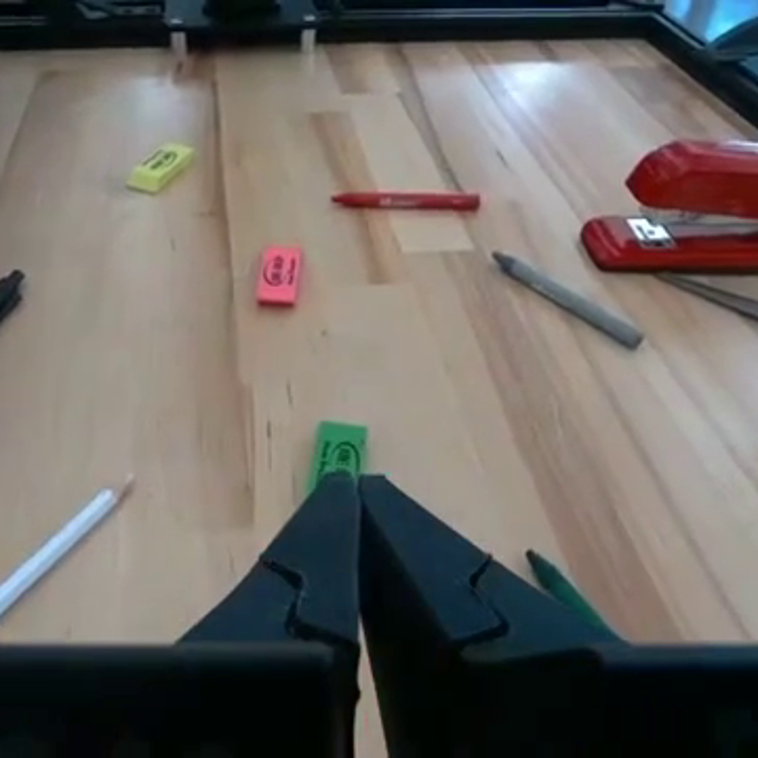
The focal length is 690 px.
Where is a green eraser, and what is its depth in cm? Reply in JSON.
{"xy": [340, 439], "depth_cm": 27.3}
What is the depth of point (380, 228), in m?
0.391
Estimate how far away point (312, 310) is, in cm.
33.9
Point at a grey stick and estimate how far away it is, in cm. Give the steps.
Location: (556, 293)
Edges: (493, 254), (639, 342)
Apparent size = sqrt((639 - 493)^2 + (342 - 254)^2) = 170 px
Actual size: about 8.7 cm
Depth = focal length * actual size / apparent size = 690 * 8.7 / 170 = 35.3 cm
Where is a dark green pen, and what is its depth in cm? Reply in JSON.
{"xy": [546, 567], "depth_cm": 23.8}
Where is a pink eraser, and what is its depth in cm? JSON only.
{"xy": [281, 264], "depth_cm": 35.5}
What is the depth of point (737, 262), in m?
0.359
